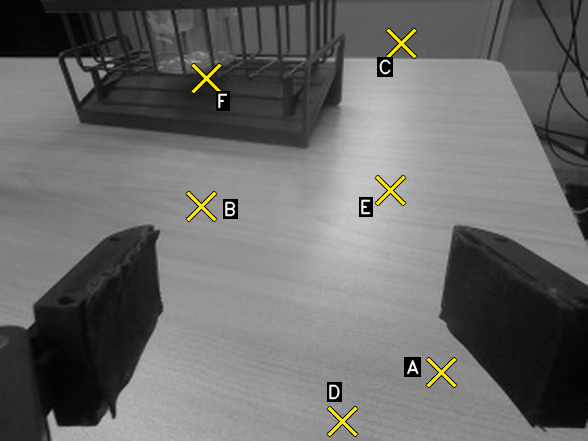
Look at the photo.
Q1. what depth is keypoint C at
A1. ~160.1cm

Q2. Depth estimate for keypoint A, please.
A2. ~14.8cm

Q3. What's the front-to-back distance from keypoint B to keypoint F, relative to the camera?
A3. ~11.3cm

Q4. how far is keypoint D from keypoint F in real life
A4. ~30.9cm

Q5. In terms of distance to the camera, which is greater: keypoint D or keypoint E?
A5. Keypoint E

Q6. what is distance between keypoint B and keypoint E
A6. ~11.6cm

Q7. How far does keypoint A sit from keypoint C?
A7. ~167.7cm

